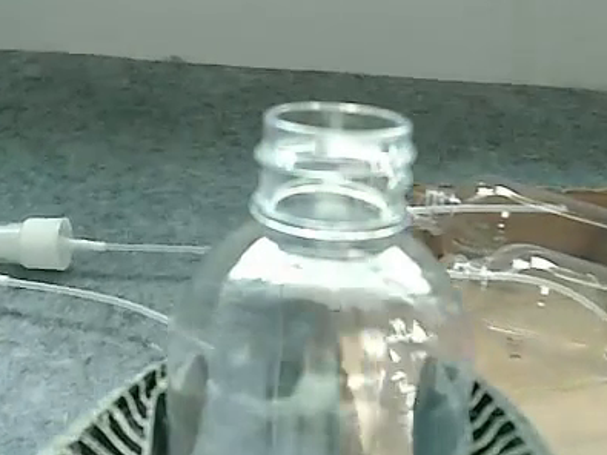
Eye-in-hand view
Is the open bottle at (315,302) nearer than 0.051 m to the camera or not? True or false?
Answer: false
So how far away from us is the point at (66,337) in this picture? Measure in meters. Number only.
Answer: 0.285
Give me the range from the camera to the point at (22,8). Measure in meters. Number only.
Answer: 0.447
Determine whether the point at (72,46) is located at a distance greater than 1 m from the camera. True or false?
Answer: false
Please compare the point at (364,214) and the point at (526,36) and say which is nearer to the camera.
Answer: point at (364,214)
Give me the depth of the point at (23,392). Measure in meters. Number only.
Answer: 0.262
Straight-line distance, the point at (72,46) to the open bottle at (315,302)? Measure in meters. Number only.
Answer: 0.421
